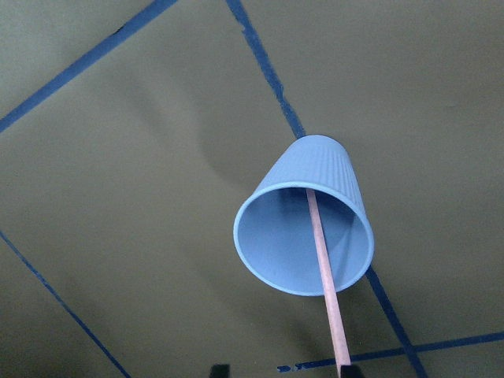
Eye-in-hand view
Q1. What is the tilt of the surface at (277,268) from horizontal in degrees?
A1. 85

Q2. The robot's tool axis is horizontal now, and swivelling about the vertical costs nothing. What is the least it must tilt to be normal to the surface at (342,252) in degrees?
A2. 6

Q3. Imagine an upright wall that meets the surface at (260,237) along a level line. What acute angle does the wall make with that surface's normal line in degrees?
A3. 78

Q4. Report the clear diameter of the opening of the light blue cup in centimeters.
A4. 7.7

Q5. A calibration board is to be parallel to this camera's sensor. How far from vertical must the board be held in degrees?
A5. 58

